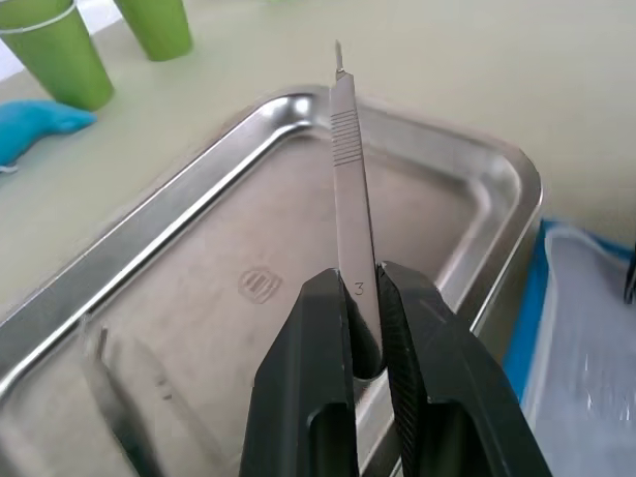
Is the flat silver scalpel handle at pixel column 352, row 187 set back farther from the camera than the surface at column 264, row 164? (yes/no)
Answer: No.
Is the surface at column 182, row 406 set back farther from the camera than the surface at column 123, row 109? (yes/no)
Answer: No.
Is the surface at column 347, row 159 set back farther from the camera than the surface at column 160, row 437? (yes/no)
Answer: No.
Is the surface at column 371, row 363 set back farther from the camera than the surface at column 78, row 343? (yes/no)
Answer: No.
